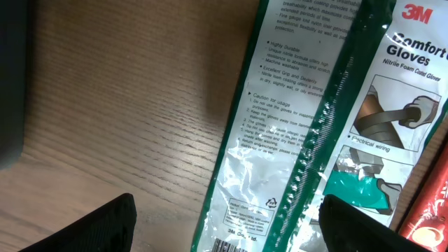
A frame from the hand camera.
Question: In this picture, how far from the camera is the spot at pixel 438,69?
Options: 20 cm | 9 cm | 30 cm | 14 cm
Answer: 14 cm

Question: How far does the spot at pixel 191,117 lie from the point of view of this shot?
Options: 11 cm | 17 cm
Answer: 17 cm

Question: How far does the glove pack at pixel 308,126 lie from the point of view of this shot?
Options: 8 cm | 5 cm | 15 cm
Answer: 15 cm

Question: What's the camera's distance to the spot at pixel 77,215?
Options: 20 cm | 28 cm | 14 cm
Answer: 20 cm

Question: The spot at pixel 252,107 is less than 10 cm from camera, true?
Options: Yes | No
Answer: No

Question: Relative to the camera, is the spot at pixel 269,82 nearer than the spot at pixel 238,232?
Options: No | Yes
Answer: Yes

